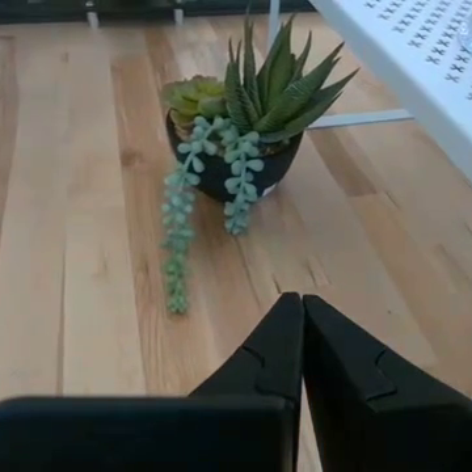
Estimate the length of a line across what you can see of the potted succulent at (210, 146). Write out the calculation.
Actual size ≈ 8.9 cm
Endpoints: (167, 116), (271, 188)
Size in pixels = √((271 - 167)² + (188 - 116)²) = 126 px
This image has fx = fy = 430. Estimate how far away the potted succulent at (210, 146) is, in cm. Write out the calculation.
Depth = focal length · actual size / size in pixels = 430 · 8.9 / 126 = 30.4 cm
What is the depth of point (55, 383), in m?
0.236
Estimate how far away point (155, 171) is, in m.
0.358
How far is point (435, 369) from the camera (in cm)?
26.0
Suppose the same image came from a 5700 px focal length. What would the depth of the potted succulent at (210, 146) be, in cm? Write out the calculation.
Depth = focal length · actual size / size in pixels = 5700 · 8.9 / 126 = 402.6 cm
